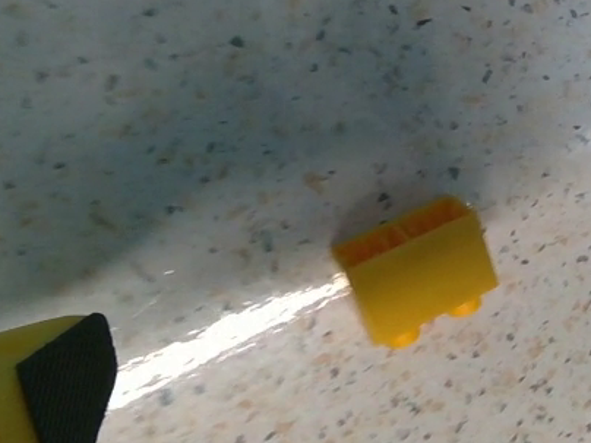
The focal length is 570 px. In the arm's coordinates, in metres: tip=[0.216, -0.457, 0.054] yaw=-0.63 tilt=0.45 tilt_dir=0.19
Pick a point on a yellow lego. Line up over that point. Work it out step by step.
Yellow lego: at (416, 271)
Where the gripper would land: (310, 264)
Offset right in the picture ≈ 0.020 m
Offset up in the picture ≈ 0.002 m
Picture right, in the arm's axes = (cos(yaw), sin(yaw)) = (cos(-0.63), sin(-0.63)) = (0.808, -0.589)
Picture up, in the arm's axes = (-sin(yaw), cos(yaw)) = (0.589, 0.808)
Move = offset right * picture right + offset up * picture up = 0.020 * (0.808, -0.589) + 0.002 * (0.589, 0.808) = (0.017, -0.010) m
Target = tip + move = (0.216, -0.457) + (0.017, -0.010) = (0.233, -0.467) m
Length of the move = sqrt(0.017^2 + (-0.010)^2) = 0.01972 m
Already lined up (within 0.02 m)? 0.01972 < 0.02, so yes
